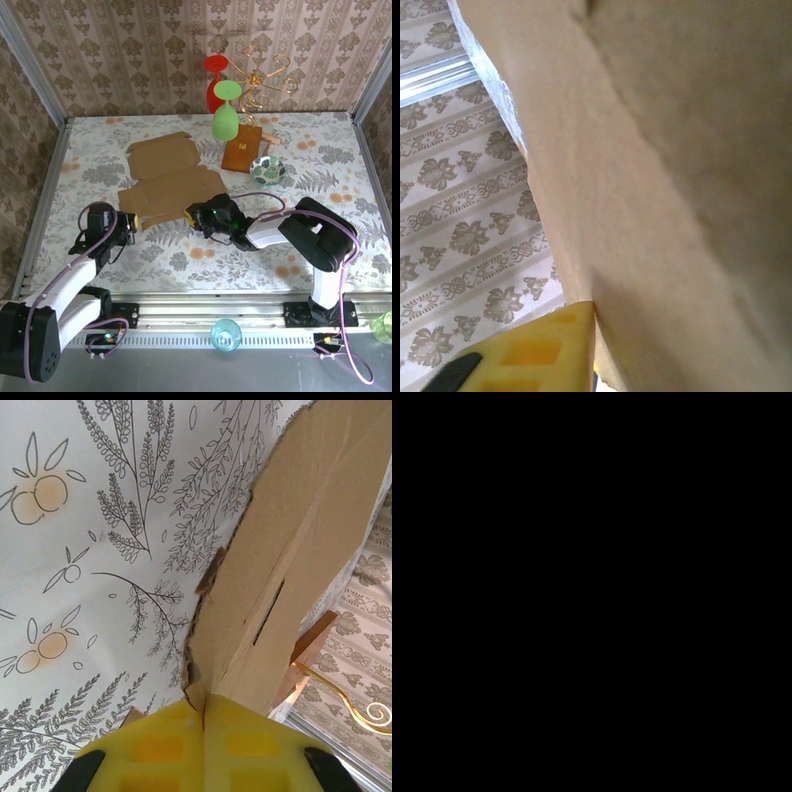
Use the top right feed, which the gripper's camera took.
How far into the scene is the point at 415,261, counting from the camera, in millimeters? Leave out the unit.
591
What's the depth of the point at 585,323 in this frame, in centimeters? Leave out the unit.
7.6
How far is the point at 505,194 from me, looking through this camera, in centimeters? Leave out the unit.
64.4
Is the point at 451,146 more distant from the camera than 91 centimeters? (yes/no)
no
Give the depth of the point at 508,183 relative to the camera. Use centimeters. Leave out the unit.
65.0
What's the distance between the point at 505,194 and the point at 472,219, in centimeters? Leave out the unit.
7.7
